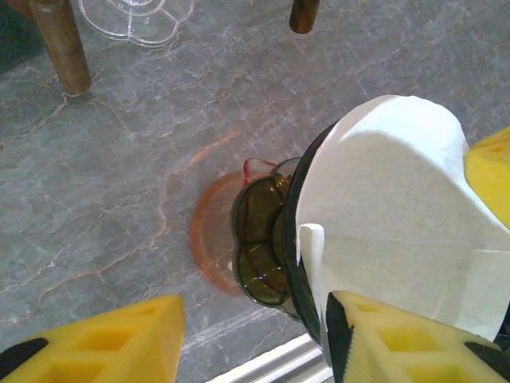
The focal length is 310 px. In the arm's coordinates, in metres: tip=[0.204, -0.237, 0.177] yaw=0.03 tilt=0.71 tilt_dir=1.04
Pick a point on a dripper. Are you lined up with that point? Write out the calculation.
Dripper: pixel (263, 239)
Spot straight below the gripper: (169, 264)
Error right in the picture: about 0.038 m
Error up in the picture: about 0.020 m
Picture right, in the arm's axes = (cos(yaw), sin(yaw)) = (cos(0.03), sin(0.03)) = (1.000, 0.030)
Picture up, in the arm's axes = (-sin(yaw), cos(yaw)) = (-0.030, 1.000)
Move = error right * picture right + error up * picture up = 0.038 * (1.000, 0.030) + 0.020 * (-0.030, 1.000) = (0.037, 0.021) m
Goal = tip + move = (0.204, -0.237) + (0.037, 0.021) = (0.241, -0.216) m
Length of the move = sqrt(0.037^2 + 0.021^2) = 0.043 m
Lined up (within 0.02 m)? 0.043 >= 0.02, so no
